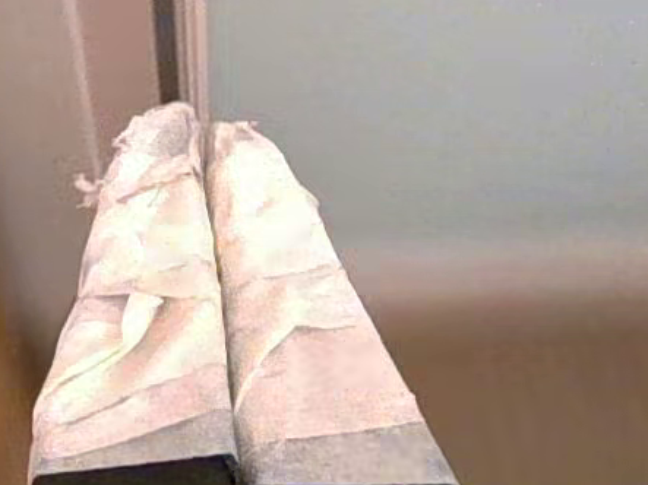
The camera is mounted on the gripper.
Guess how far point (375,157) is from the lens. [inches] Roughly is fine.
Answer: Point (375,157) sits about 27in away.
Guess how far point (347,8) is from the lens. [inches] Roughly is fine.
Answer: Point (347,8) sits about 22in away.
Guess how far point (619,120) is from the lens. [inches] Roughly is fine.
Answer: Point (619,120) sits about 27in away.
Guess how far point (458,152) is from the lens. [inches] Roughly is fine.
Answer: Point (458,152) sits about 28in away.
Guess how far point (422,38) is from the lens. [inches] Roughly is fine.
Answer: Point (422,38) sits about 23in away.
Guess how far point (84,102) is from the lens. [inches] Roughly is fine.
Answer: Point (84,102) sits about 22in away.
